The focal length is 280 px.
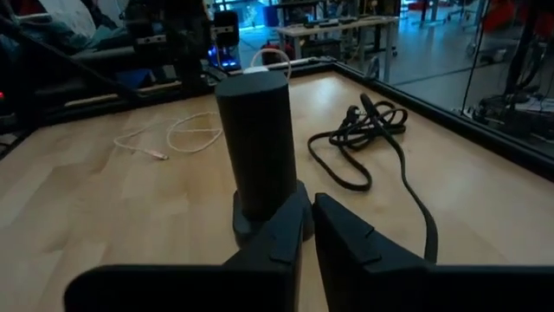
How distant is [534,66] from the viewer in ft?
7.392

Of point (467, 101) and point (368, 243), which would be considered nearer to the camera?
point (368, 243)

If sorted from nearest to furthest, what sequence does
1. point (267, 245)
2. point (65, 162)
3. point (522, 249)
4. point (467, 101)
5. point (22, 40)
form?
1. point (267, 245)
2. point (522, 249)
3. point (65, 162)
4. point (22, 40)
5. point (467, 101)

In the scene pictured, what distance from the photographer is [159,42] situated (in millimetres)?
481

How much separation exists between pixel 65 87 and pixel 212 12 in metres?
0.623

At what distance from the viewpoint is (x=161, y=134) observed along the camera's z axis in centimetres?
51.7

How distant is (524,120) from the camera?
2.043 meters

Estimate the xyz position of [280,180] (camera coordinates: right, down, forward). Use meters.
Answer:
(0.001, 0.020, 0.243)

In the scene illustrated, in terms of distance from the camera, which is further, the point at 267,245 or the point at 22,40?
the point at 22,40

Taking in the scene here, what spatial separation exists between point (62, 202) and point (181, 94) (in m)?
0.386

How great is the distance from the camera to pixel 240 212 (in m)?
0.281

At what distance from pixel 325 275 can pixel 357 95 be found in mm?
551

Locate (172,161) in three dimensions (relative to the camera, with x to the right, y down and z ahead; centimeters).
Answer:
(-16.3, 0.6, 42.8)

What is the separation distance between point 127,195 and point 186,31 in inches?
11.11

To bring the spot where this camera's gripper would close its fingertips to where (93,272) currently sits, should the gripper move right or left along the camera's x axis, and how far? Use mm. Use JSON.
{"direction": "left", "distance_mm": 34}

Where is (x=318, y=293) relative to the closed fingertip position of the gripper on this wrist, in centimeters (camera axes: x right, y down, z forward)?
(2.1, 9.0, 11.4)

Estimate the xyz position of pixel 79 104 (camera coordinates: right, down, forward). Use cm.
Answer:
(-48.8, -13.0, 67.5)

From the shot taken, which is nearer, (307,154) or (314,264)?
(314,264)

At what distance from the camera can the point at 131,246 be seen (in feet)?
0.938

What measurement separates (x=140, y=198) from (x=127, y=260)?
102 millimetres

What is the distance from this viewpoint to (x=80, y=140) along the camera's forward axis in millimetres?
532

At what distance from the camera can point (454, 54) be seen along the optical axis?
4057mm

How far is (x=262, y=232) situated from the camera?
0.235ft

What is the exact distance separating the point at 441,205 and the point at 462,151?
12.9cm

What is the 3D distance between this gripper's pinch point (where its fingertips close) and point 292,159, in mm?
134

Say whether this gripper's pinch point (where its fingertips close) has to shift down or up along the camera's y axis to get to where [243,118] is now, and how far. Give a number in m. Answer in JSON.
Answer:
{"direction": "up", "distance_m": 0.048}

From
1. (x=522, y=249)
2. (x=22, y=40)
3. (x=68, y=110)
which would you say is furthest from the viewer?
(x=68, y=110)
